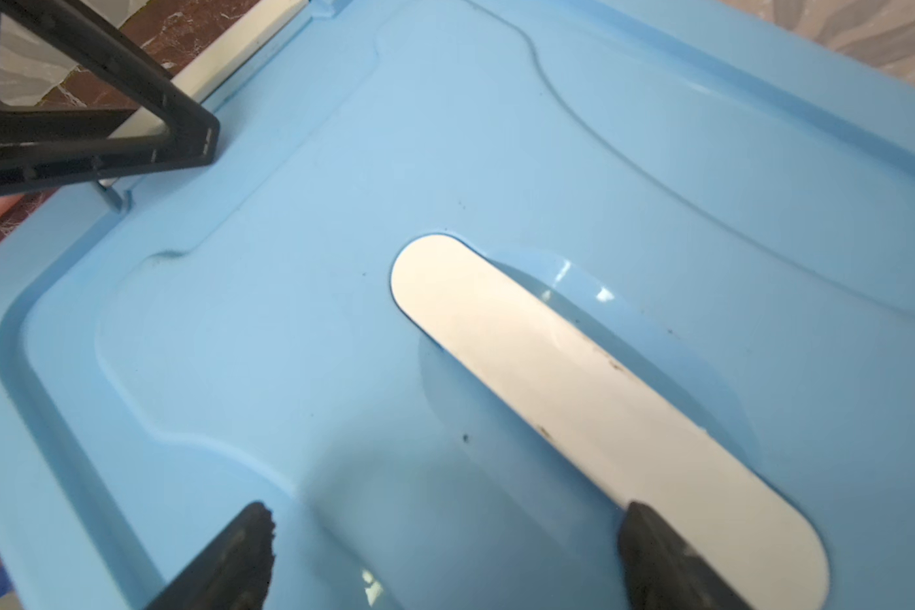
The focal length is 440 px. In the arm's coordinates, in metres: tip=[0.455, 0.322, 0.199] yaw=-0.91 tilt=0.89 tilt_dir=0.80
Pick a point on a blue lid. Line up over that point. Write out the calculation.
Blue lid: at (812, 244)
Going straight down, the gripper lands at: (440, 521)
Gap right in the image ~ 0.095 m
Gap up in the image ~ 0.058 m
Image right, in the arm's axes = (cos(yaw), sin(yaw)) = (cos(-0.91), sin(-0.91)) = (0.614, -0.790)
Image up, in the arm's axes = (-sin(yaw), cos(yaw)) = (0.790, 0.614)
Move = gap right * image right + gap up * image up = 0.095 * (0.614, -0.790) + 0.058 * (0.790, 0.614) = (0.104, -0.039) m
Goal = tip + move = (0.455, 0.322) + (0.104, -0.039) = (0.559, 0.283) m
Distance to move = sqrt(0.104**2 + (-0.039)**2) = 0.111 m
Already lined up (within 0.02 m)? 0.111 >= 0.02, so no
